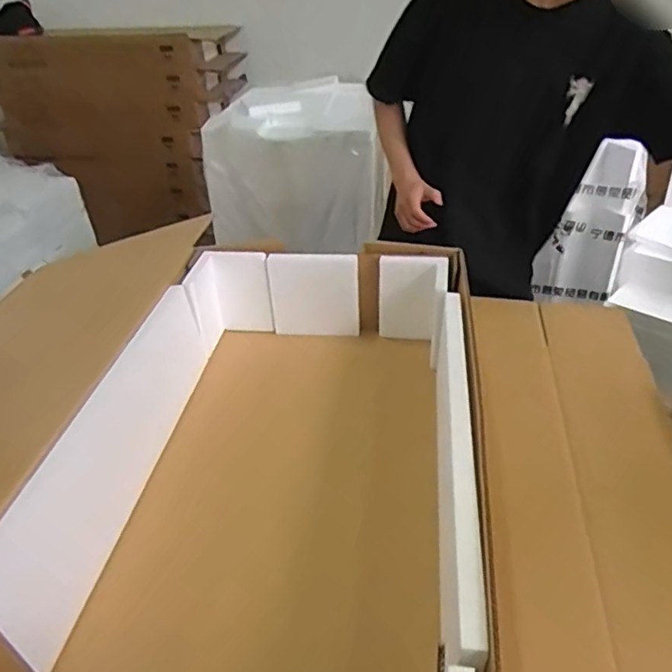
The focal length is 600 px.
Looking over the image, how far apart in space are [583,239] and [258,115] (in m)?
0.99

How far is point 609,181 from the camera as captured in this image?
1570mm

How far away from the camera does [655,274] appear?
1.78 m

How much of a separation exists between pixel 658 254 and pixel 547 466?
1203 mm

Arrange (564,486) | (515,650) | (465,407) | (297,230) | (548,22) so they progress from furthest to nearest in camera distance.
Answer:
1. (297,230)
2. (548,22)
3. (564,486)
4. (465,407)
5. (515,650)

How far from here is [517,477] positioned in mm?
833

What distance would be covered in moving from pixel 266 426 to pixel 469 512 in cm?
29.3

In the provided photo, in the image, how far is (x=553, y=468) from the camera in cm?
85.9

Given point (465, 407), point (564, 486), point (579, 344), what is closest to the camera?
point (465, 407)

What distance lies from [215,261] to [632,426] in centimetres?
75.8

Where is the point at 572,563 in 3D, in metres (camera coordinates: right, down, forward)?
(0.291, 0.280, 0.726)

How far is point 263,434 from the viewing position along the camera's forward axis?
760 millimetres

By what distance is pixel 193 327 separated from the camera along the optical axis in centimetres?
97.7

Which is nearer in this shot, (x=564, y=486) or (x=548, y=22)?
(x=564, y=486)

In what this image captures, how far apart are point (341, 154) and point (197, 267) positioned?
77.4 centimetres

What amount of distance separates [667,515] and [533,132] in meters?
0.74

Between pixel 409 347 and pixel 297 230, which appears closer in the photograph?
pixel 409 347

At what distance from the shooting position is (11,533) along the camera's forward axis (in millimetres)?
616

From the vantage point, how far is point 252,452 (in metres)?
0.76

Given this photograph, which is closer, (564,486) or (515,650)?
(515,650)

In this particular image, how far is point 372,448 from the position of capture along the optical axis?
81.9 centimetres

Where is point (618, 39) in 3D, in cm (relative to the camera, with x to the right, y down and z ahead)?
(48.7, -51.0, 102.0)

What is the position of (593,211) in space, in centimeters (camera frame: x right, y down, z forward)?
(69.6, -33.6, 160.1)
